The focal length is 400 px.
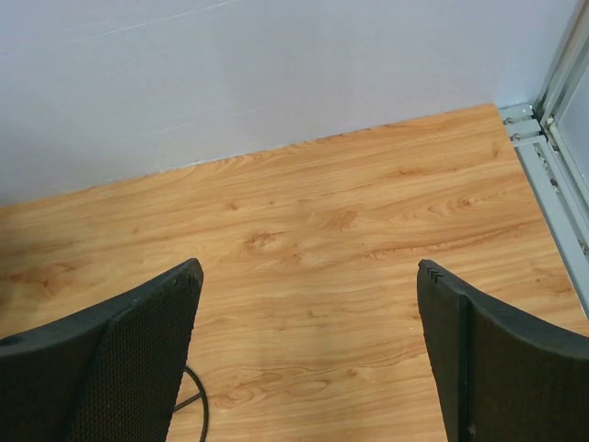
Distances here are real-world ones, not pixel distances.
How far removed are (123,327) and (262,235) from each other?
449mm

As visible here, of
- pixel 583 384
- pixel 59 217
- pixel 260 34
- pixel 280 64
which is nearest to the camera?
pixel 583 384

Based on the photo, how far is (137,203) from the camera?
61.9 cm

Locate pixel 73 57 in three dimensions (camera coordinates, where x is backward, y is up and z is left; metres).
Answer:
(-0.445, 0.177, 0.239)

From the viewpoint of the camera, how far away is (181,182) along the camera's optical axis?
61.7 cm

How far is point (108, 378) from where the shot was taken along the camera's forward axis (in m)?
0.089

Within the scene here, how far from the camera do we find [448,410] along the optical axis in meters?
0.110

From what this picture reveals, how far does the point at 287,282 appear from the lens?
50.5 cm

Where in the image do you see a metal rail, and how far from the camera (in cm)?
[583, 239], 45.7 cm

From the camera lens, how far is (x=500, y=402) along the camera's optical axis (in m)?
0.077

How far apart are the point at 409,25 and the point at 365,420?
436mm

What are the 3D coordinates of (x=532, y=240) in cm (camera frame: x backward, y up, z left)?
(-45.2, -2.4, -28.6)

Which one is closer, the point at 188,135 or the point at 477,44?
the point at 477,44

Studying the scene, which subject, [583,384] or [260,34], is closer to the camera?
[583,384]

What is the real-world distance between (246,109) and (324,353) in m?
0.325

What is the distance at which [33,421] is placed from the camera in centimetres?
6.8

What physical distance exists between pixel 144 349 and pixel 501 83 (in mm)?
572

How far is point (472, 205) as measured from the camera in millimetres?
489
